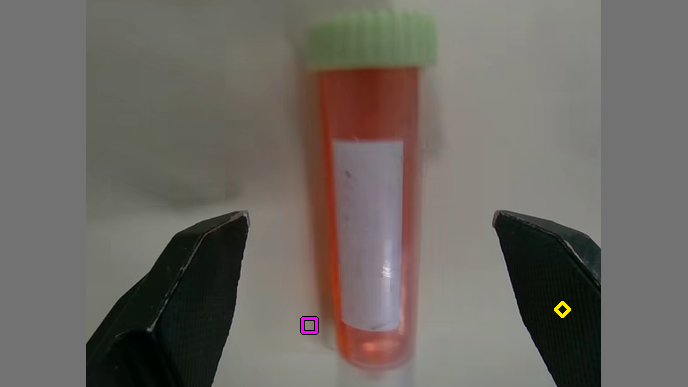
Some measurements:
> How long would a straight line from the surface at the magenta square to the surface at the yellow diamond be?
roughly 8.7 cm
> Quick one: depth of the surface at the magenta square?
roughly 13.1 cm
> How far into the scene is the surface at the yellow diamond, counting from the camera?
roughly 7.1 cm
